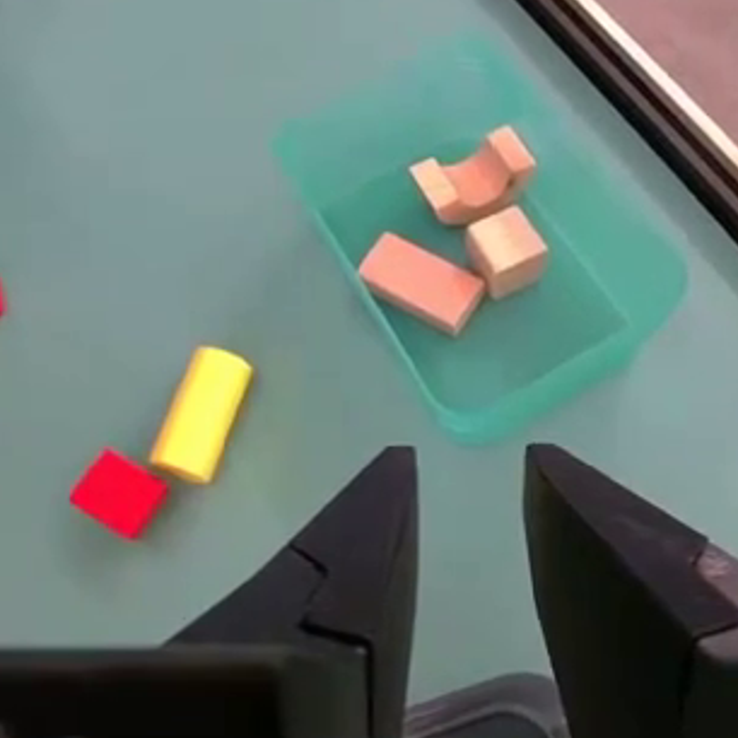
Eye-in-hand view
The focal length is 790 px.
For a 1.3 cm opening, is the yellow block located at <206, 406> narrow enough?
No

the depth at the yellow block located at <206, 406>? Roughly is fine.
37 cm

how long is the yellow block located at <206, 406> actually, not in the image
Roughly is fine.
6 cm

